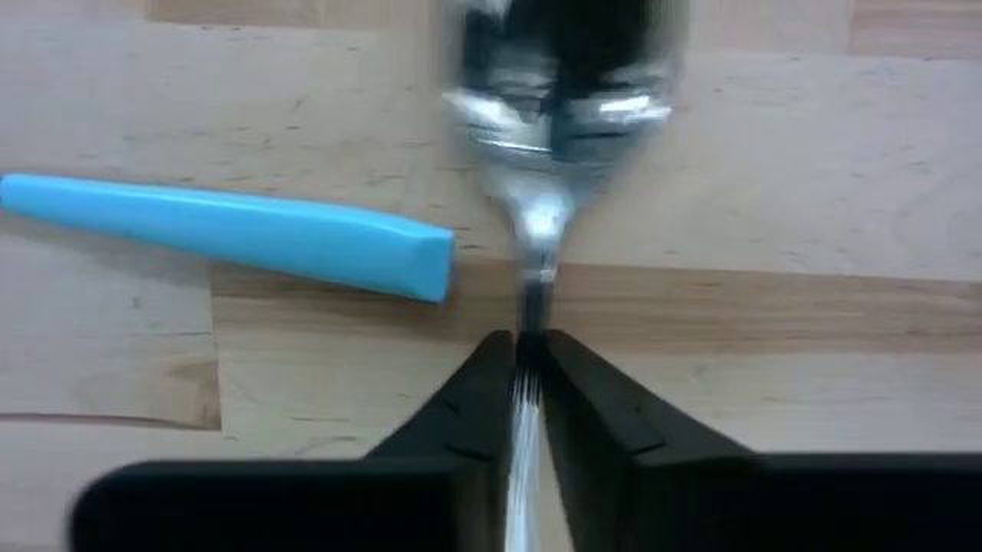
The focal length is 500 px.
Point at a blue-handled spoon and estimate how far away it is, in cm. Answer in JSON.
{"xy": [232, 230], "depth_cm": 10.0}
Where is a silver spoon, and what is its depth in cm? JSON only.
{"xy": [560, 83], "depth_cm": 9.6}
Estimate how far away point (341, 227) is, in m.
0.10
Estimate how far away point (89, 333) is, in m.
0.12
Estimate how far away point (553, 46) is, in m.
0.09
